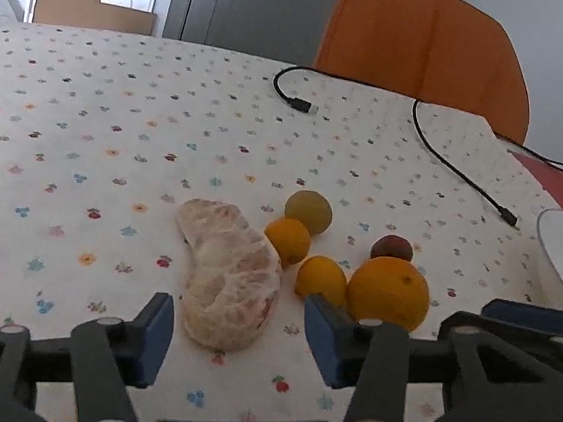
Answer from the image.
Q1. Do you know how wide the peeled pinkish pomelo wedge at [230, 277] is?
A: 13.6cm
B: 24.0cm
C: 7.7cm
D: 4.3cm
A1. D: 4.3cm

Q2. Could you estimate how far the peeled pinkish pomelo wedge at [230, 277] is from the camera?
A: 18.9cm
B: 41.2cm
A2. A: 18.9cm

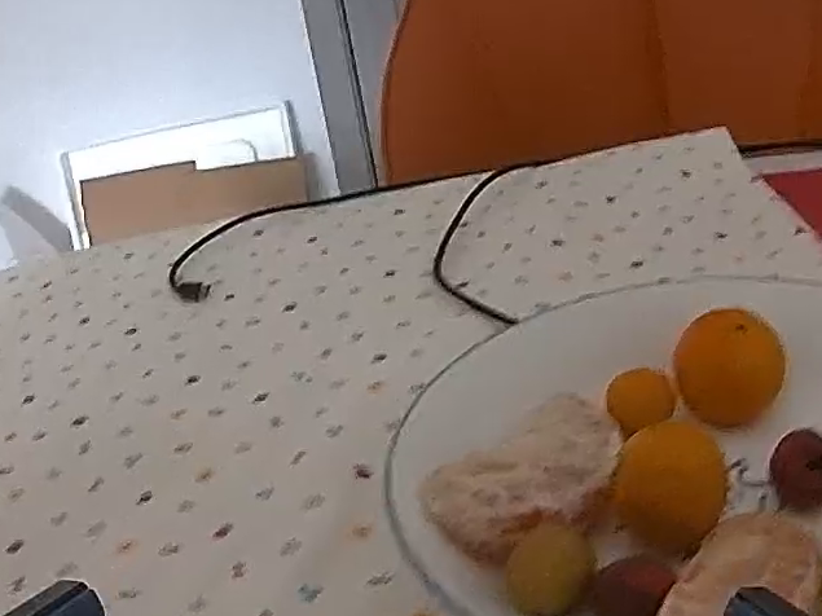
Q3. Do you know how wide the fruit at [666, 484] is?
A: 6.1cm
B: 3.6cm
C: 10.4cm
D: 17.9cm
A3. B: 3.6cm

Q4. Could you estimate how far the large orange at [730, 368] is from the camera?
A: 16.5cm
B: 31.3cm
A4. B: 31.3cm

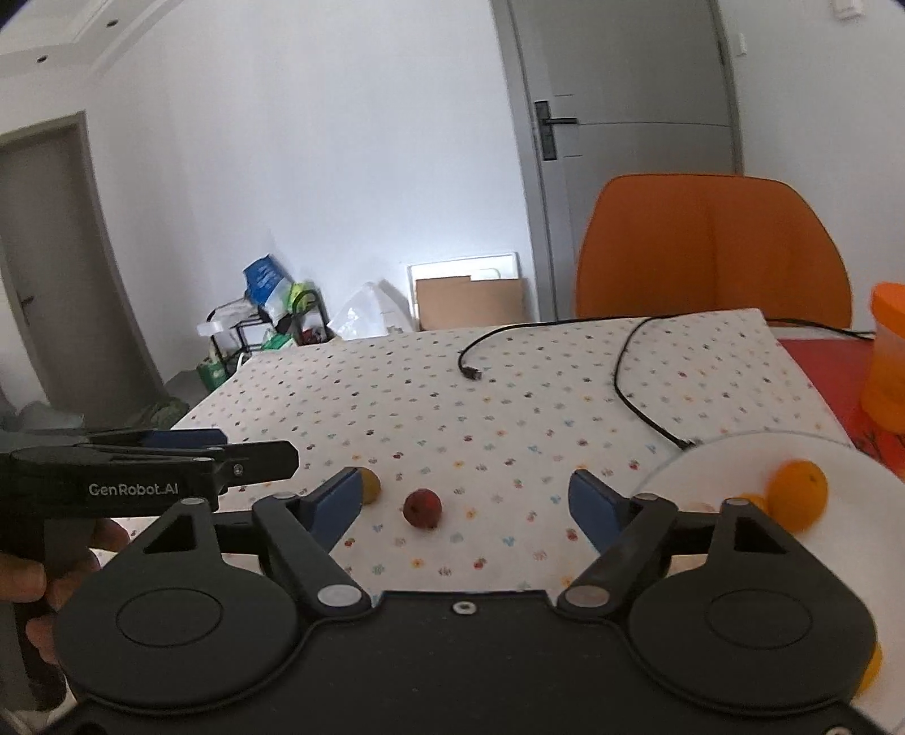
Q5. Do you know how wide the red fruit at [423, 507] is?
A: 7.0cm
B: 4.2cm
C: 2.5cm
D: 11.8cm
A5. C: 2.5cm

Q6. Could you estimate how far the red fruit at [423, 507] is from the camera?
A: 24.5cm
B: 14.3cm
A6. A: 24.5cm

